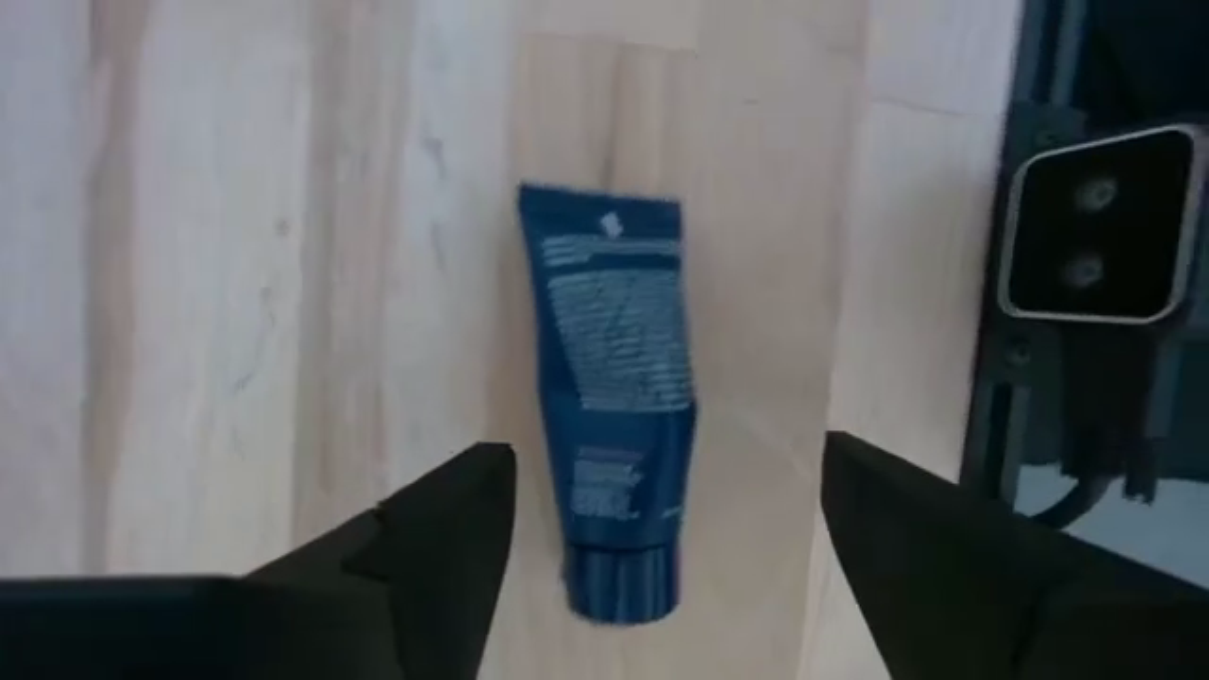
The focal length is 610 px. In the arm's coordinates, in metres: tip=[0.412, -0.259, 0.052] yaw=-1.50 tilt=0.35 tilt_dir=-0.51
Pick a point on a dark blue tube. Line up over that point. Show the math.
Dark blue tube: pixel (605, 380)
Going straight down, the gripper lands at: (630, 425)
Error right in the image ≈ -0.005 m
Error up in the image ≈ 0.010 m
Image right, in the arm's axes = (cos(yaw), sin(yaw)) = (cos(-1.50), sin(-1.50)) = (0.071, -0.997)
Image up, in the arm's axes = (-sin(yaw), cos(yaw)) = (0.997, 0.071)
Move = error right × image right + error up × image up = -0.005 × (0.071, -0.997) + 0.010 × (0.997, 0.071) = (0.010, 0.006) m
New position = tip + move = (0.412, -0.259) + (0.010, 0.006) = (0.422, -0.253) m
Length of the move = √(0.010² + 0.006²) = 0.012 m
Lined up before the move (within 0.02 m)? 0.012 < 0.02, so yes
